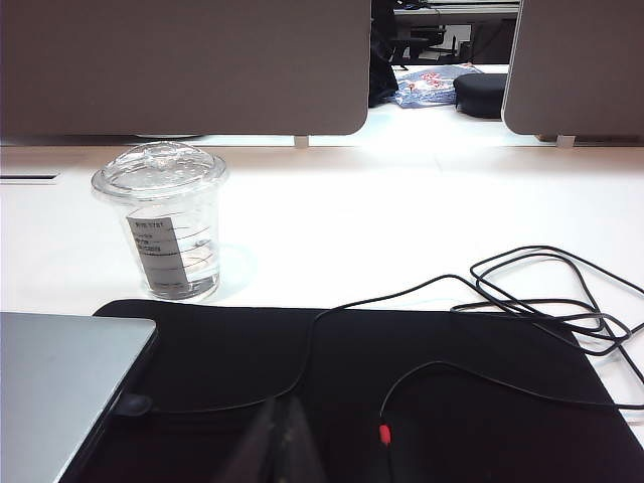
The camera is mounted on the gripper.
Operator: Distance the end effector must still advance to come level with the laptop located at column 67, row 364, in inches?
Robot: 5.3 in
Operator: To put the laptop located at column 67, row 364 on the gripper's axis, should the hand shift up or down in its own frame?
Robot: Down
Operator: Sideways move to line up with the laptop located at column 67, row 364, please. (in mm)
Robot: Left: 153 mm
